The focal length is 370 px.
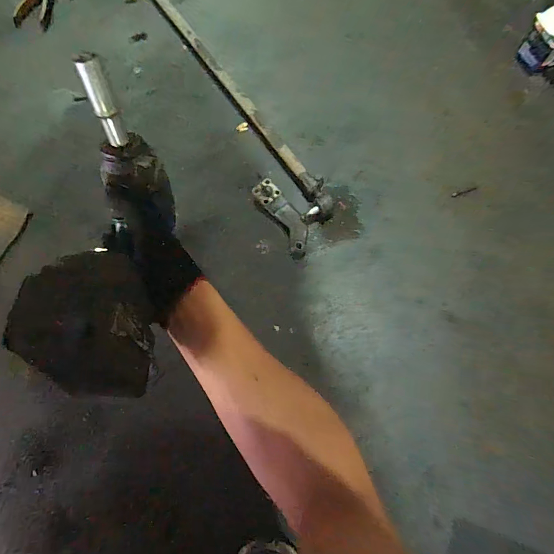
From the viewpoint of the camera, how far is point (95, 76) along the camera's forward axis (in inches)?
14.39

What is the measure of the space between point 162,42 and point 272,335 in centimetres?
88.7

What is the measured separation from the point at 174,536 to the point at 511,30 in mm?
1580

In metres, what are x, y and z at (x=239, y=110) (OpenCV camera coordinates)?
(-0.099, -0.416, 1.008)

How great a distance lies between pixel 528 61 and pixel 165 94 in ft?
3.23

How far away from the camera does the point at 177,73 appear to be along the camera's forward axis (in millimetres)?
1055

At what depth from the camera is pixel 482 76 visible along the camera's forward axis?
1160mm

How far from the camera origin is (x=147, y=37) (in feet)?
3.66

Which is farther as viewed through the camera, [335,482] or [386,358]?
[386,358]

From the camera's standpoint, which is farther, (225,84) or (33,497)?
(225,84)

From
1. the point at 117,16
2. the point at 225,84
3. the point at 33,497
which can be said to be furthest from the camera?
the point at 117,16

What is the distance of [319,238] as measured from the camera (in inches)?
33.51

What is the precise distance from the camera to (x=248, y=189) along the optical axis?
2.995ft

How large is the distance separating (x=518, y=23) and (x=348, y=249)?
0.94 meters

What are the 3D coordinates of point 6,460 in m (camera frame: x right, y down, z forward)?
(-0.532, 0.362, 0.662)

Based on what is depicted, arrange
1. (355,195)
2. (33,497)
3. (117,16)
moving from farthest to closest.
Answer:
(117,16), (355,195), (33,497)

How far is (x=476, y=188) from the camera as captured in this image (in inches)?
36.48

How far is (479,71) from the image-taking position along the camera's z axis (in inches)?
46.30

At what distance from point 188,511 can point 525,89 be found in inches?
50.63

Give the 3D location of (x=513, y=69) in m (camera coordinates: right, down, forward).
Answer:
(0.647, -0.560, 1.157)

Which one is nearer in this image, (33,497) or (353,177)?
(33,497)

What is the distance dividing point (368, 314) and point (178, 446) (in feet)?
1.54

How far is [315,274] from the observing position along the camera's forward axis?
0.83 meters
